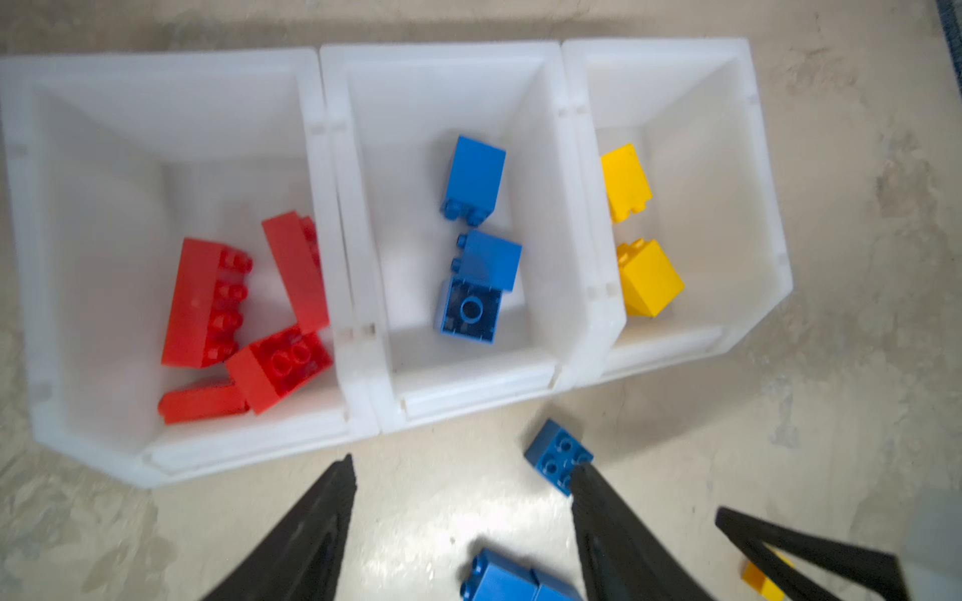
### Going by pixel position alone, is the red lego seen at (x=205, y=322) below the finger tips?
no

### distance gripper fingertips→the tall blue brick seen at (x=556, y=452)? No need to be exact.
15 centimetres

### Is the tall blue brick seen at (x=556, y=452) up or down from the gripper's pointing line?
down

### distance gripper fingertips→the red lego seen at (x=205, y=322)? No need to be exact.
16 centimetres

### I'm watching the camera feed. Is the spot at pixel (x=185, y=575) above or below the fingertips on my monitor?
below

